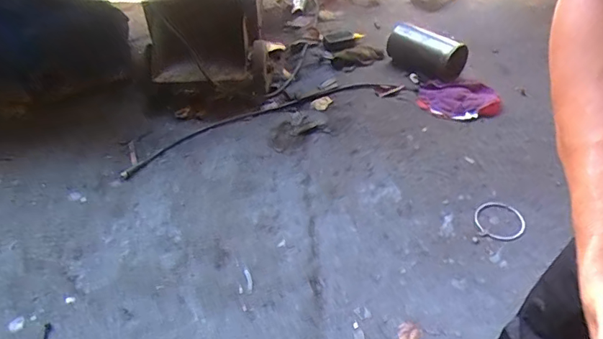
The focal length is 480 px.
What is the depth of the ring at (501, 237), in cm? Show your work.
Edge pixels: (473, 222), (526, 222)
Real size ≈ 11.0 cm
Size in pixels = 526 - 473 = 53 px
Distance = focal length * real size / size in pixels = 480 * 11.0 / 53 = 99.6 cm
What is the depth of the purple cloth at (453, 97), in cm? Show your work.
Edge pixels: (415, 100), (501, 100)
Real size ≈ 23.5 cm
Size in pixels = 501 - 415 = 86 px
Distance = focal length * real size / size in pixels = 480 * 23.5 / 86 = 131.2 cm
